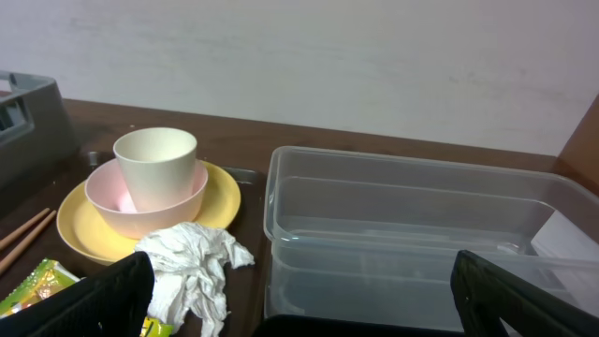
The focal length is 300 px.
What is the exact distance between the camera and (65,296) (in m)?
0.067

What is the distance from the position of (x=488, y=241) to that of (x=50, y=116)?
577 millimetres

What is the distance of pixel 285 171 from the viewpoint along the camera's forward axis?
312mm

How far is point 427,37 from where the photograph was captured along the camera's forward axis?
525 mm

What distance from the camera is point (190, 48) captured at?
1.810 feet

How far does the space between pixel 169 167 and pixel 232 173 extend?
153 millimetres

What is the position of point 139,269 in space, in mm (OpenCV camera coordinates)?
(-47, 30, 90)

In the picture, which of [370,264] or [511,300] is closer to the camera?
[511,300]

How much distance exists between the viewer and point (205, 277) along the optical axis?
249 millimetres

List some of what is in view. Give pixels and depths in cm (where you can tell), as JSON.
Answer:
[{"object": "white bowl", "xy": [107, 202], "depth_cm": 29.8}, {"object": "clear tub", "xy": [422, 225]}, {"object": "white cup", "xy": [157, 164], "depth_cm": 27.4}, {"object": "tissue", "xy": [192, 267], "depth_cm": 24.9}]

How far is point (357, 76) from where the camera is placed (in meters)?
0.565

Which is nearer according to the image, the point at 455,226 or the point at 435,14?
the point at 455,226

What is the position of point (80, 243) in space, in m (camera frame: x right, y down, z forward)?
(-0.201, 0.071, 0.280)

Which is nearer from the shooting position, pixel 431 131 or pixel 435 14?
pixel 435 14

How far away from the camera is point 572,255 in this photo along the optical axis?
30.4 cm

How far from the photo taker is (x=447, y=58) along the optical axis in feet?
1.775

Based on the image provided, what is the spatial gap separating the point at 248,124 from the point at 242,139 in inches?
2.68

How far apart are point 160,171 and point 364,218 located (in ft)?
0.748
